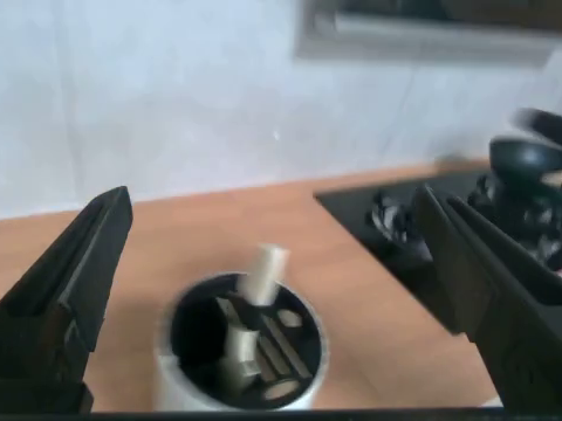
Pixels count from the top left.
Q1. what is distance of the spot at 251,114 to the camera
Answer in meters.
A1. 0.802 m

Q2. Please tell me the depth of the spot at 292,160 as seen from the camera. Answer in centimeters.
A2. 95.0 cm

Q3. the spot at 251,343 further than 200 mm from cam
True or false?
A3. true

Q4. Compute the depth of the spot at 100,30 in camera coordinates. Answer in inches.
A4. 22.3 in

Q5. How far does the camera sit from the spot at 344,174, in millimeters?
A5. 1074 mm

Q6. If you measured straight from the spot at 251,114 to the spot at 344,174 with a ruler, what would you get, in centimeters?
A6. 37.7 cm

